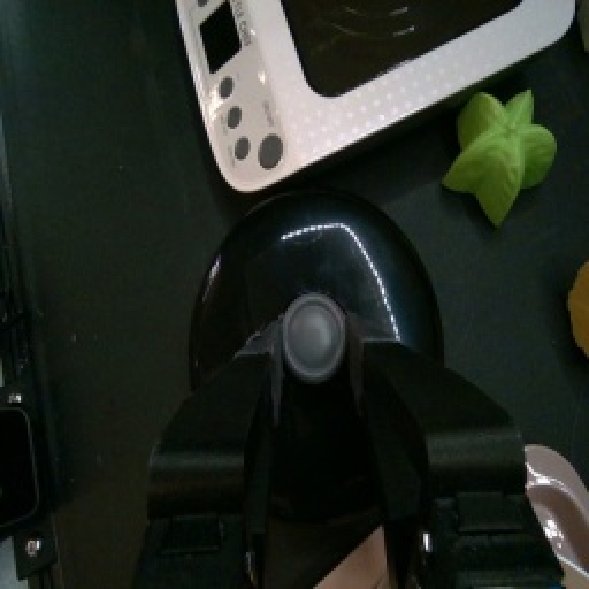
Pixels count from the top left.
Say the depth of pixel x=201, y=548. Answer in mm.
67mm

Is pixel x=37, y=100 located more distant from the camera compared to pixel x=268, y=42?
yes

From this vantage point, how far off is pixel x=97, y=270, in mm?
197mm

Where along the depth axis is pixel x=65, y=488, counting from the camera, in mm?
178mm

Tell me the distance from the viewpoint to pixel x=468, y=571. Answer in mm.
63mm

